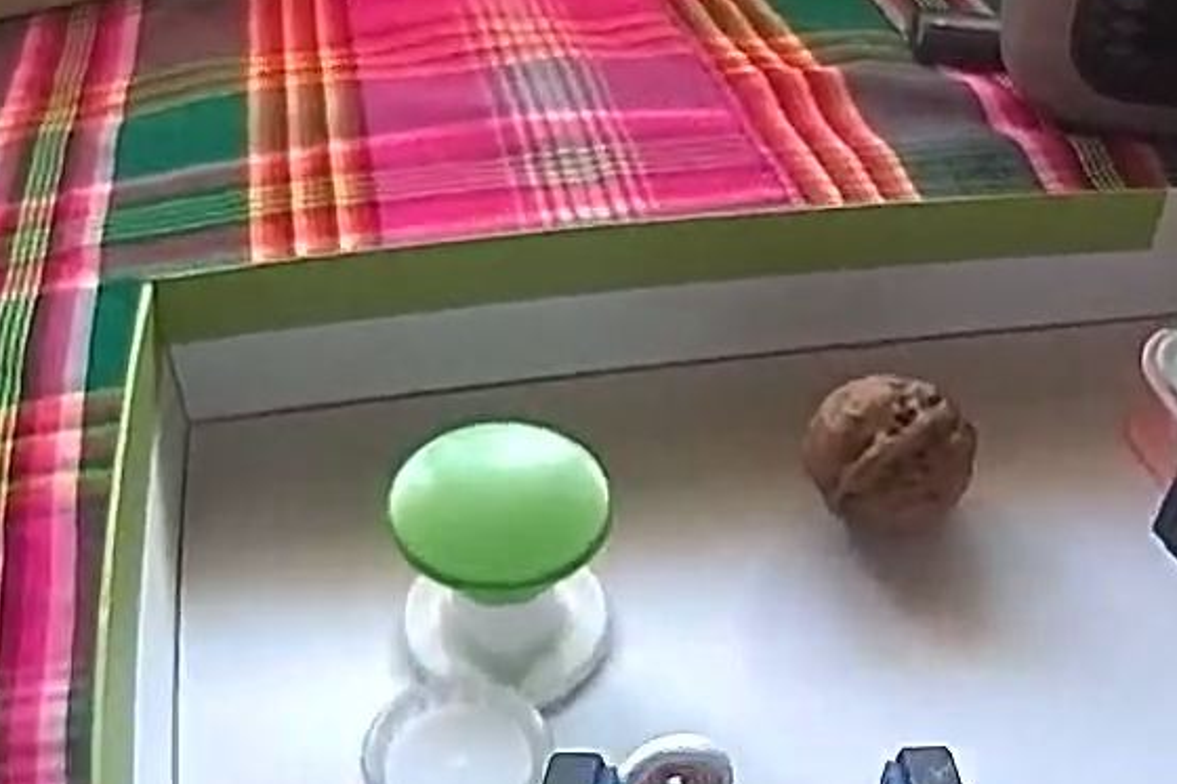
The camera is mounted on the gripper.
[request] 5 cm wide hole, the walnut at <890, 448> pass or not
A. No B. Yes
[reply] B.
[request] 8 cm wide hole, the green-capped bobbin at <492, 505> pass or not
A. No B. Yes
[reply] B.
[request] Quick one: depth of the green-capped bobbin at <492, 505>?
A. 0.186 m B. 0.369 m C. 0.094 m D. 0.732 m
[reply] A.
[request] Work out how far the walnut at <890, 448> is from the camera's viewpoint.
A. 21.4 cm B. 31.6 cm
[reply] A.
